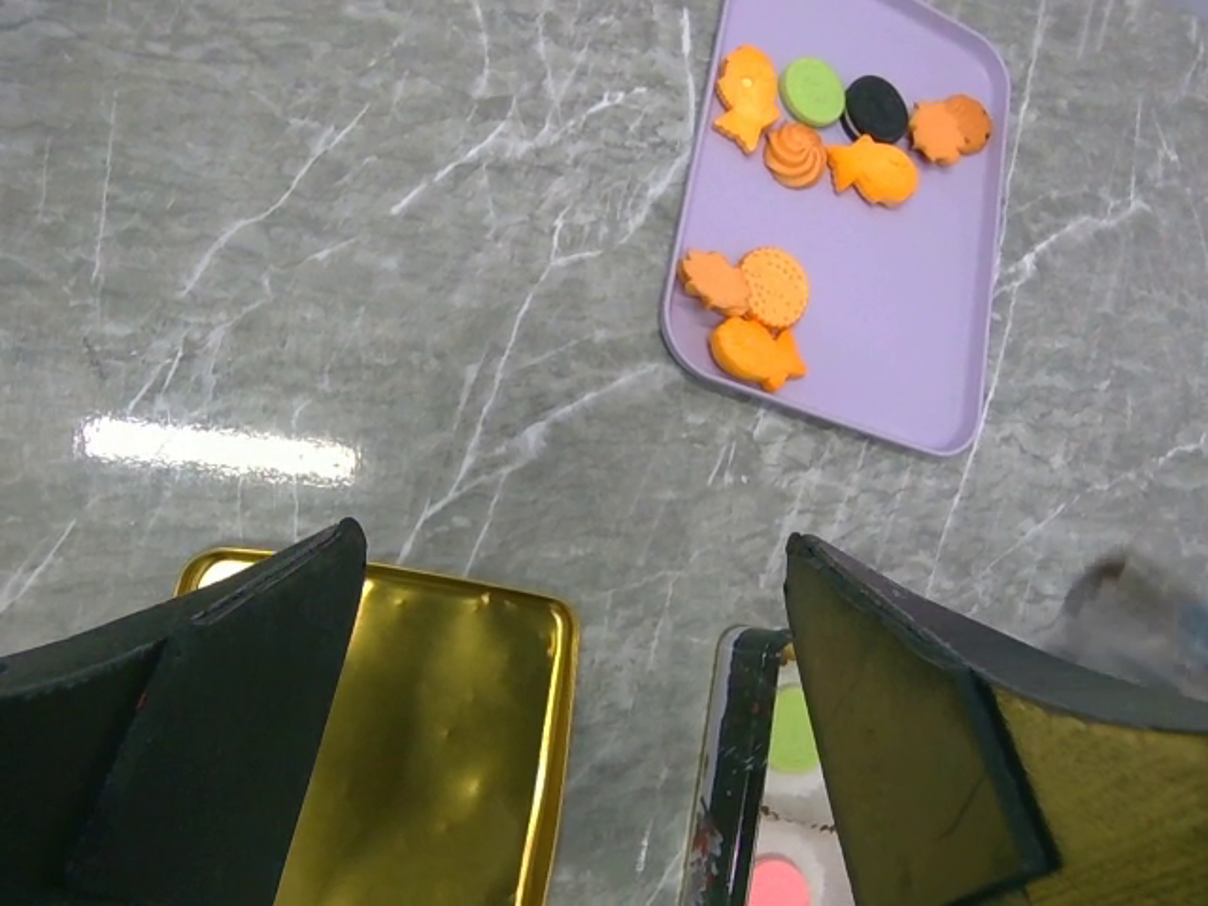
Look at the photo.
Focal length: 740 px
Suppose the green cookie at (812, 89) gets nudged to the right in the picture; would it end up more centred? no
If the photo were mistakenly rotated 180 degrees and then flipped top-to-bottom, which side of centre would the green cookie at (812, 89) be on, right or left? left
